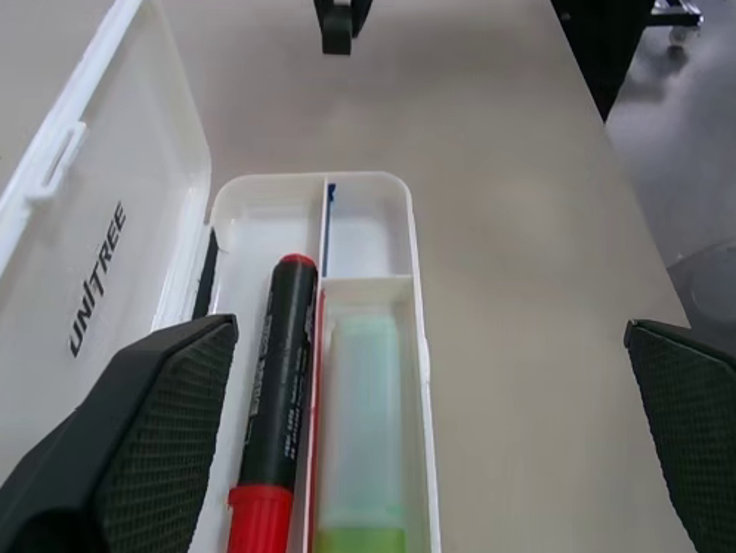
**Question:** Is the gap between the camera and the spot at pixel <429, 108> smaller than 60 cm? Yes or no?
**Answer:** yes

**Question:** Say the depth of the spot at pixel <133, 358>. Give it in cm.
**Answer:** ~7.6 cm

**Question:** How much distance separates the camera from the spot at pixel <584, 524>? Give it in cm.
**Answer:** ~17.4 cm

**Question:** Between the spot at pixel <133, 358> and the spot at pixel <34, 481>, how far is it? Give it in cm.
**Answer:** ~2.0 cm

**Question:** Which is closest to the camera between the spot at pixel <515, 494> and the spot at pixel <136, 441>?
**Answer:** the spot at pixel <136, 441>

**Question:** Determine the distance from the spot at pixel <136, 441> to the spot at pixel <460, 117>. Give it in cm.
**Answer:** ~27.3 cm

